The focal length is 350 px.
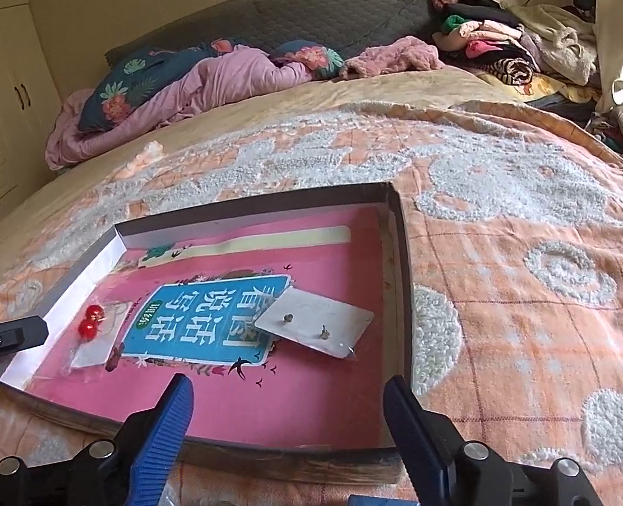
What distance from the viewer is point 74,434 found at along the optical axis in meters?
0.16

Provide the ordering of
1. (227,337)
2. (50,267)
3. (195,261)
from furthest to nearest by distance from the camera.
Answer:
(50,267) → (195,261) → (227,337)

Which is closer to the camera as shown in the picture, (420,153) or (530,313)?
(530,313)

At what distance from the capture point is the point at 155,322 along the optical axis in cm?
23.7

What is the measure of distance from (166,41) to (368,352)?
233.6 cm

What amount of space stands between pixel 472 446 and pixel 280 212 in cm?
26.9

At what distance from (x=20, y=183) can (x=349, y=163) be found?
254.4 centimetres

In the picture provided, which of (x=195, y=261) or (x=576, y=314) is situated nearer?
(x=576, y=314)

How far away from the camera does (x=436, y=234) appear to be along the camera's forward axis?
26.7 cm

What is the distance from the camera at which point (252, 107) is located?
110.3 centimetres

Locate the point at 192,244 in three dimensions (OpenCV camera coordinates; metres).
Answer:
(-0.120, -0.011, 0.334)

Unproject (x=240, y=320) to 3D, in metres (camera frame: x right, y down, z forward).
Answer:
(-0.047, 0.045, 0.224)

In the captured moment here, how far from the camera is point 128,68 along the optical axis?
1.27 metres

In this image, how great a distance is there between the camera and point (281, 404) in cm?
16.7

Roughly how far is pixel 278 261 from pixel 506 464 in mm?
236

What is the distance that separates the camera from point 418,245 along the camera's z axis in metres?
0.26

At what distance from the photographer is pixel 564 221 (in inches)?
10.10

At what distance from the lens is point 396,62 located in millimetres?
1222

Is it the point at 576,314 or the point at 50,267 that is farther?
the point at 50,267

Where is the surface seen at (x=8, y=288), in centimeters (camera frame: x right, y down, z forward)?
(-43.2, 3.5, 35.1)

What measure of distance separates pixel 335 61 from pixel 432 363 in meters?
1.47

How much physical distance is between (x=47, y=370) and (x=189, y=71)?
1.50 meters

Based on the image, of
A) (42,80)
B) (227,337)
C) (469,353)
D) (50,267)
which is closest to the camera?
(469,353)
